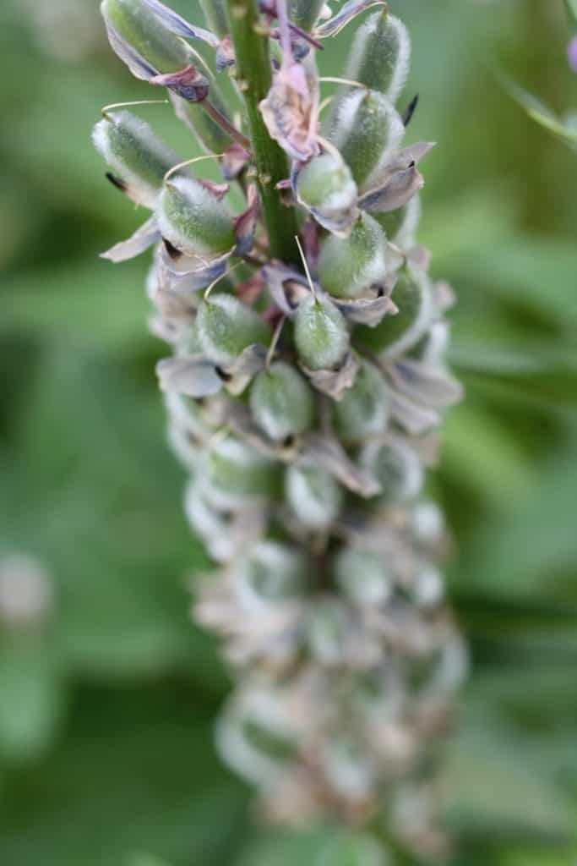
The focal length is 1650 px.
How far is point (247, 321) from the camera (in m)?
0.250
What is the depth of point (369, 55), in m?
0.237
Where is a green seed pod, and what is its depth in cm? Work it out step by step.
Position in the image: (366, 132)
Edges: (365, 184), (366, 90)
Apparent size = sqrt((366 - 365)^2 + (184 - 90)^2) = 94 px
True size ≈ 1.3 cm
Distance from the camera = focal length * true size / apparent size = 1650 * 1.3 / 94 = 22.8 cm
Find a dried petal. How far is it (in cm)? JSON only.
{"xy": [134, 243], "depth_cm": 24.7}
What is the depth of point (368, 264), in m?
0.236
